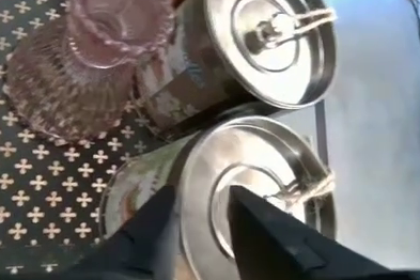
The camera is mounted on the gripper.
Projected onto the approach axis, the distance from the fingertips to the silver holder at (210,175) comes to 0.8 centimeters.
